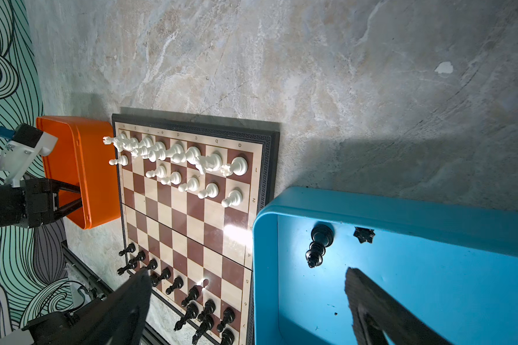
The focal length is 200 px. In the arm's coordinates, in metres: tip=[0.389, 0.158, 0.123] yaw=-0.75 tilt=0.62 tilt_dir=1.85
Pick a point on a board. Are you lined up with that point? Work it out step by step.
Board: pixel (195, 235)
Where the gripper would land, going straight down: (307, 205)
Gap right in the image ≈ -0.141 m
Gap up in the image ≈ -0.060 m
Image right, in the arm's axes = (cos(yaw), sin(yaw)) = (cos(-0.75), sin(-0.75)) = (0.732, -0.682)
Image up, in the arm's axes = (-sin(yaw), cos(yaw)) = (0.682, 0.732)
Move = gap right × image right + gap up × image up = -0.141 × (0.732, -0.682) + (-0.060) × (0.682, 0.732) = (-0.144, 0.052) m
Target = tip + move = (0.389, 0.158) + (-0.144, 0.052) = (0.245, 0.210) m
Distance to move = √((-0.144)² + 0.052²) = 0.153 m
Lined up (within 0.02 m)? 0.153 ≥ 0.02, so no
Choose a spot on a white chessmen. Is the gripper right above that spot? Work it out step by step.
White chessmen: pixel (210, 191)
Where the gripper would land, going straight down: (307, 205)
Gap right in the image ≈ -0.101 m
Gap up in the image ≈ 0.004 m
Image right, in the arm's axes = (cos(yaw), sin(yaw)) = (cos(-0.75), sin(-0.75)) = (0.732, -0.682)
Image up, in the arm's axes = (-sin(yaw), cos(yaw)) = (0.682, 0.732)
Move = gap right × image right + gap up × image up = -0.101 × (0.732, -0.682) + 0.004 × (0.682, 0.732) = (-0.071, 0.072) m
Target = tip + move = (0.389, 0.158) + (-0.071, 0.072) = (0.318, 0.230) m
Distance to move = √((-0.071)² + 0.072²) = 0.101 m
Lined up (within 0.02 m)? 0.101 ≥ 0.02, so no
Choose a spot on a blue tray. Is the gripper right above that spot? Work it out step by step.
Blue tray: pixel (439, 257)
Where the gripper would land, going straight down: (307, 205)
Gap right in the image ≈ 0.098 m
Gap up in the image ≈ -0.020 m
Image right, in the arm's axes = (cos(yaw), sin(yaw)) = (cos(-0.75), sin(-0.75)) = (0.732, -0.682)
Image up, in the arm's axes = (-sin(yaw), cos(yaw)) = (0.682, 0.732)
Move = gap right × image right + gap up × image up = 0.098 × (0.732, -0.682) + (-0.020) × (0.682, 0.732) = (0.058, -0.081) m
Target = tip + move = (0.389, 0.158) + (0.058, -0.081) = (0.447, 0.077) m
Distance to move = √(0.058² + (-0.081)²) = 0.100 m
Lined up (within 0.02 m)? 0.100 ≥ 0.02, so no
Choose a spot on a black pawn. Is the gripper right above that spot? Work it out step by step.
Black pawn: pixel (191, 314)
Where the gripper would land, going straight down: (307, 205)
Gap right in the image ≈ -0.151 m
Gap up in the image ≈ -0.174 m
Image right, in the arm's axes = (cos(yaw), sin(yaw)) = (cos(-0.75), sin(-0.75)) = (0.732, -0.682)
Image up, in the arm's axes = (-sin(yaw), cos(yaw)) = (0.682, 0.732)
Move = gap right × image right + gap up × image up = -0.151 × (0.732, -0.682) + (-0.174) × (0.682, 0.732) = (-0.229, -0.024) m
Target = tip + move = (0.389, 0.158) + (-0.229, -0.024) = (0.160, 0.134) m
Distance to move = √((-0.229)² + (-0.024)²) = 0.230 m
Lined up (within 0.02 m)? 0.230 ≥ 0.02, so no
